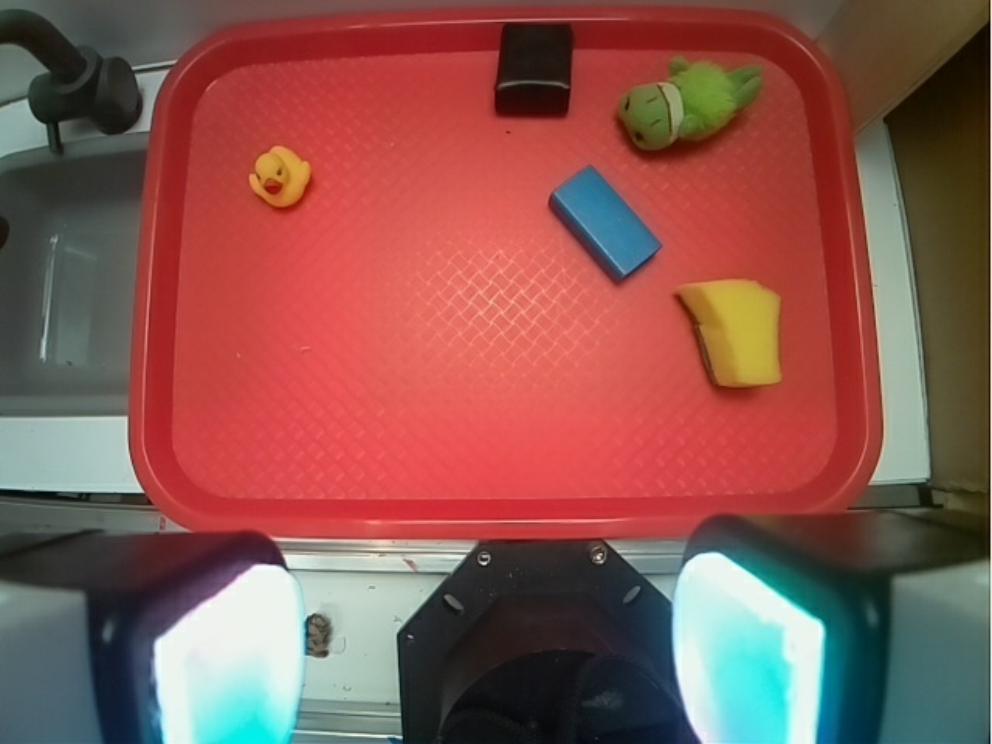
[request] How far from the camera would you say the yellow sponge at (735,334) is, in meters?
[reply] 0.251
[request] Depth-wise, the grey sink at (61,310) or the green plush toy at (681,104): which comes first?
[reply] green plush toy
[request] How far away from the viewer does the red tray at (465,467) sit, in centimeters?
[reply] 28.4
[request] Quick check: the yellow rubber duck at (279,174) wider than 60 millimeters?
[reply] no
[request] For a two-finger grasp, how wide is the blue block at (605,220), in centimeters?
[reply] 3.2
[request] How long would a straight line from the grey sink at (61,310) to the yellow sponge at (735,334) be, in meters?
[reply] 0.396
